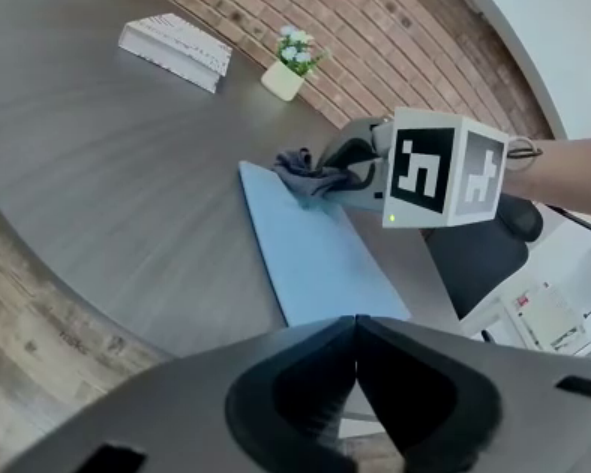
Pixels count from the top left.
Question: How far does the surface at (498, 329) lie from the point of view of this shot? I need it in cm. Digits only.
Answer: 88.9

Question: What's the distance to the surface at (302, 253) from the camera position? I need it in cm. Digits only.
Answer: 21.7

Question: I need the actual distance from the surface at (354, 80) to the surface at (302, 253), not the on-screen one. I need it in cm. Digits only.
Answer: 71.9

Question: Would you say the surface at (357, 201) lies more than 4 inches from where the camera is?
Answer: Yes.

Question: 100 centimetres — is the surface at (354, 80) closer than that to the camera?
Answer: Yes.

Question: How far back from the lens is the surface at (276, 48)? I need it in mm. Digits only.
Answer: 630

